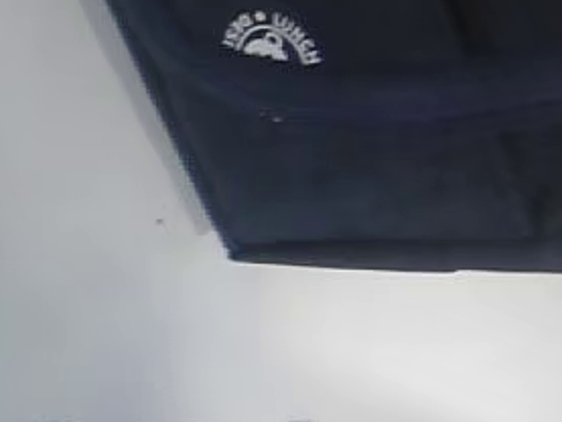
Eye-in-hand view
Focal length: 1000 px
Operator: How far does point (414, 228) lie from the point of view of this shot, in cm? Number only.
Robot: 28.2
Operator: How far does the camera sit from point (544, 19), in cm? Number only.
Robot: 23.3
Operator: Is point (220, 248) farther from the camera than point (402, 352), or is it the other way around?
Robot: point (402, 352)
Operator: How far away does point (510, 317) sit from the point where this was shot, in cm? Number only.
Robot: 52.7
